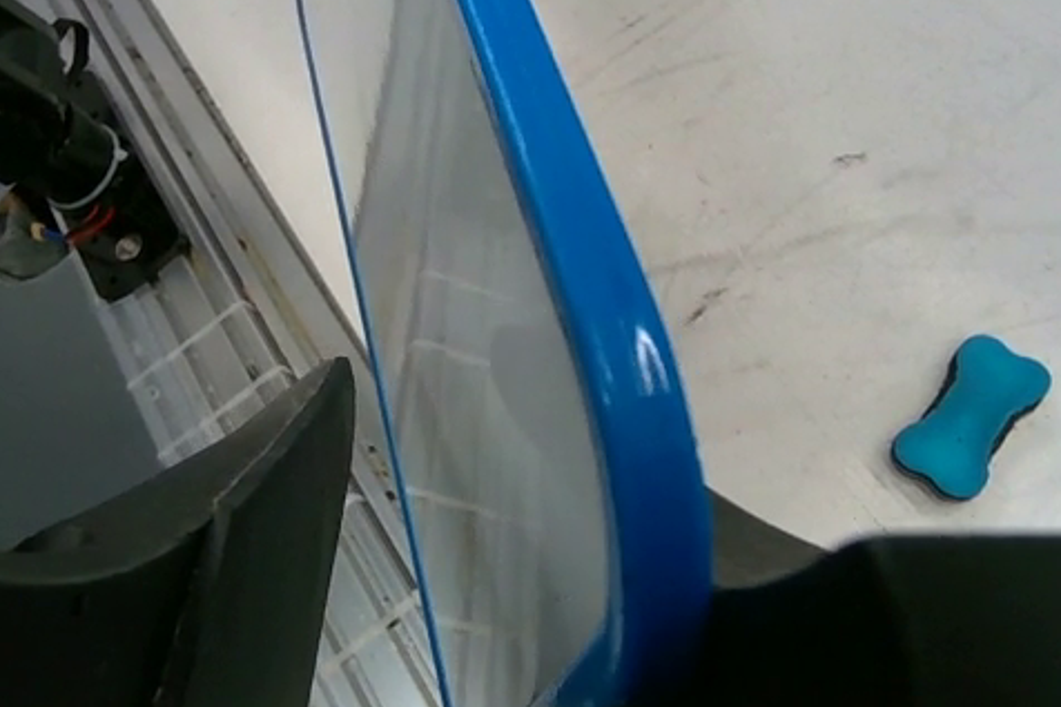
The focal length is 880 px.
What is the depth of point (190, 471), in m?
0.094
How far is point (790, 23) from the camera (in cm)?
50.5
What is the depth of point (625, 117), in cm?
51.5
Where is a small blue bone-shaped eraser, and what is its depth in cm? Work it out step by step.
Pixel: (995, 384)
Edge pixels: (925, 483), (1012, 353)
Size in pixels = √((1012 - 925)² + (483 - 353)²) = 156 px
Real size ≈ 7.1 cm
Distance from the camera = focal length · real size / size in pixels = 880 · 7.1 / 156 = 40.1 cm
